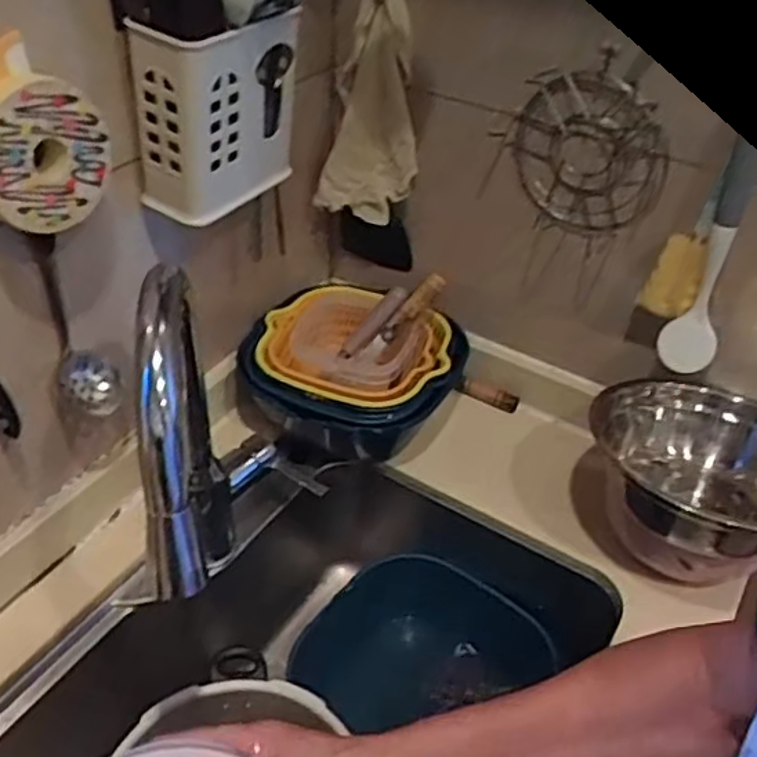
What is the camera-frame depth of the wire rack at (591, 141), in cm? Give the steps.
Edges: (541, 71), (630, 226)
True size across the line of sight ≈ 17.0 cm
Apparent size = √((630 - 541)² + (226 - 71)²) = 179 px
Focal length ≈ 810 px
Distance = focal length × true size / apparent size = 810 × 17.0 / 179 = 76.9 cm
